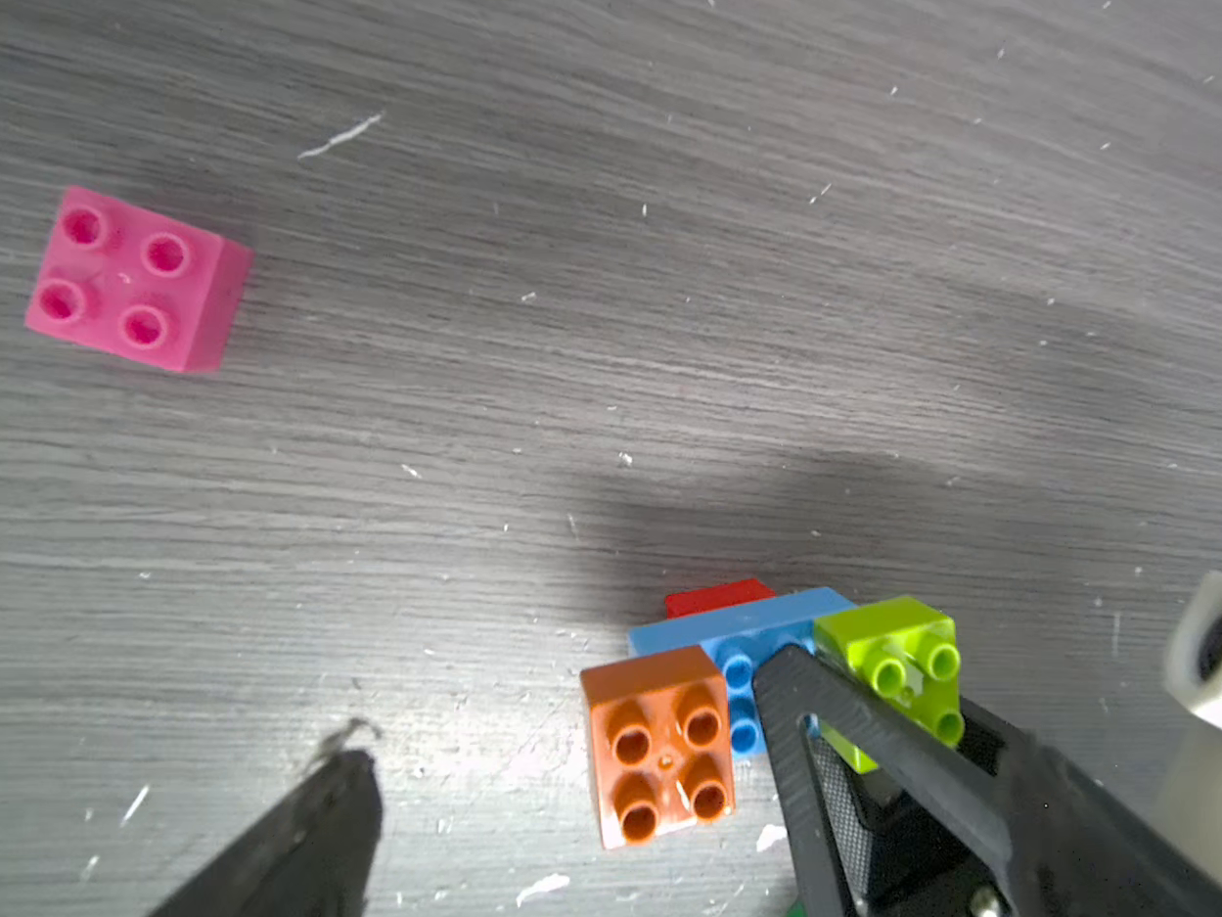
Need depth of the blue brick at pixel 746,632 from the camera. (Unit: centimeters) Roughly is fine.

18 cm

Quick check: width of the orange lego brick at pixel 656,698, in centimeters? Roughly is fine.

3 cm

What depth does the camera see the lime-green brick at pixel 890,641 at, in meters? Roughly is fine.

0.17 m

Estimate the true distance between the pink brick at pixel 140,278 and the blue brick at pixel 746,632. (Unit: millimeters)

167 mm

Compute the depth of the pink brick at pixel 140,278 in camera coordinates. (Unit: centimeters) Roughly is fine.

15 cm

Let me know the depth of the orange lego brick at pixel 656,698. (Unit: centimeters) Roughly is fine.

15 cm

